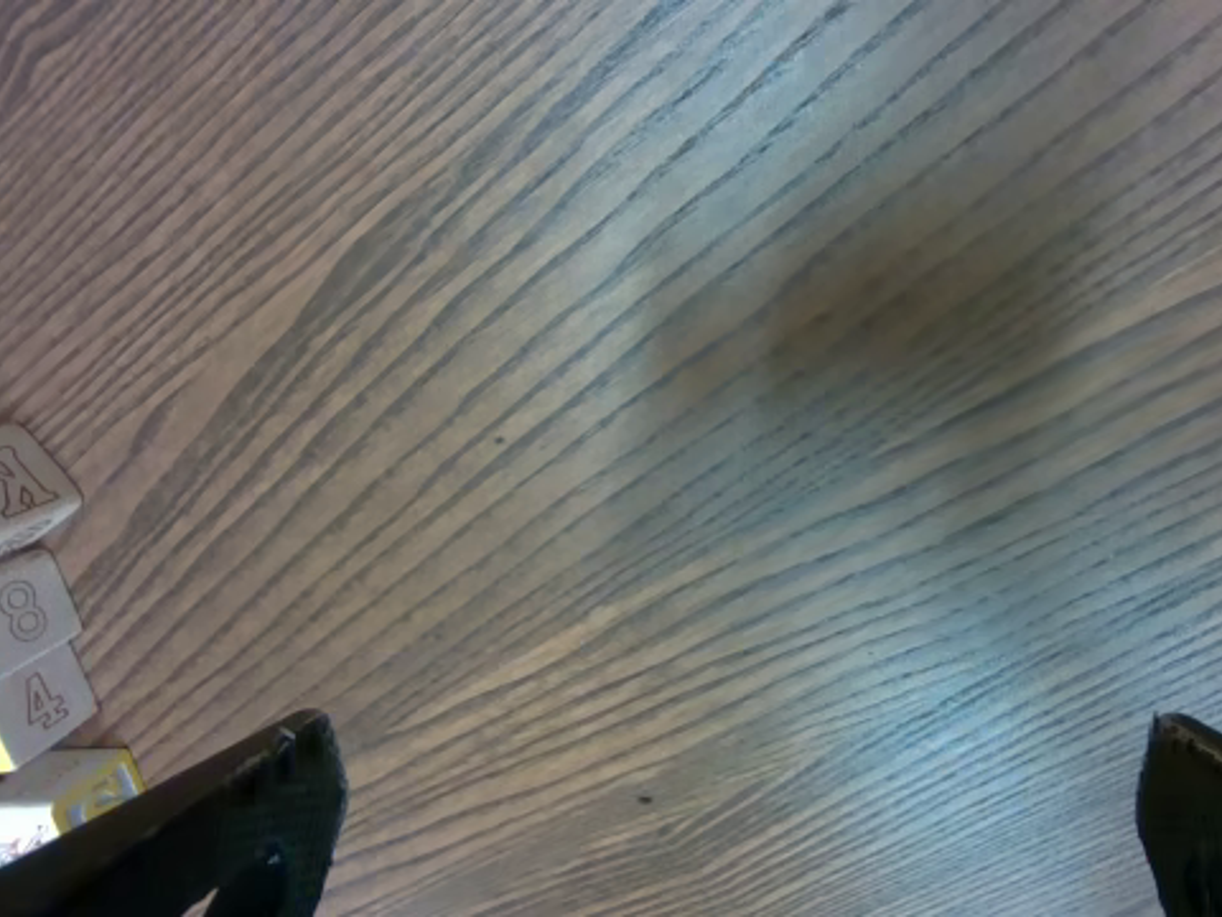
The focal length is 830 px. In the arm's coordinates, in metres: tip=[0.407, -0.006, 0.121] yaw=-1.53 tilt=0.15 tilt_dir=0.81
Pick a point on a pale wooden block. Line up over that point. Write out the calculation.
Pale wooden block: at (6, 495)
Going straight down, the gripper lands at: (789, 432)
Offset right in the picture ≈ -0.220 m
Offset up in the picture ≈ -0.022 m
Picture right, in the arm's axes = (cos(yaw), sin(yaw)) = (cos(-1.53), sin(-1.53)) = (0.041, -0.999)
Picture up, in the arm's axes = (-sin(yaw), cos(yaw)) = (0.999, 0.041)
Move = offset right × picture right + offset up × picture up = -0.220 × (0.041, -0.999) + (-0.022) × (0.999, 0.041) = (-0.031, 0.219) m
Target = tip + move = (0.407, -0.006) + (-0.031, 0.219) = (0.376, 0.213) m
Distance to move = √((-0.031)² + 0.219²) = 0.221 m
Lined up already (within 0.02 m)? 0.221 ≥ 0.02, so no
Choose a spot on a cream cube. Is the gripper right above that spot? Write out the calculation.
Cream cube: at (6, 722)
Going straight down, the gripper lands at: (789, 432)
Offset right in the picture ≈ -0.233 m
Offset up in the picture ≈ -0.093 m
Picture right, in the arm's axes = (cos(yaw), sin(yaw)) = (cos(-1.53), sin(-1.53)) = (0.041, -0.999)
Picture up, in the arm's axes = (-sin(yaw), cos(yaw)) = (0.999, 0.041)
Move = offset right × picture right + offset up × picture up = -0.233 × (0.041, -0.999) + (-0.093) × (0.999, 0.041) = (-0.102, 0.229) m
Target = tip + move = (0.407, -0.006) + (-0.102, 0.229) = (0.305, 0.223) m
Distance to move = √((-0.102)² + 0.229²) = 0.251 m
Lined up (within 0.02 m)? 0.251 ≥ 0.02, so no
